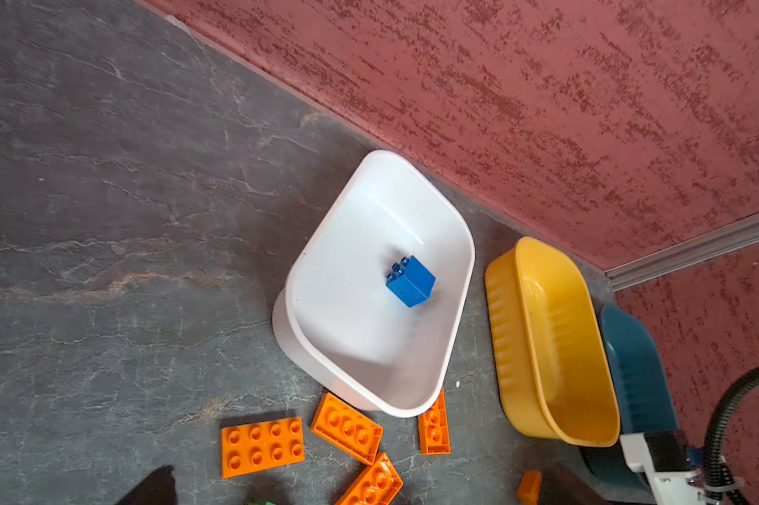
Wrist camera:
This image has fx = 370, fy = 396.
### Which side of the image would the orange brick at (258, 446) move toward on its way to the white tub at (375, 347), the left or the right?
Right

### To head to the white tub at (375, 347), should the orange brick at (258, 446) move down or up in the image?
Up

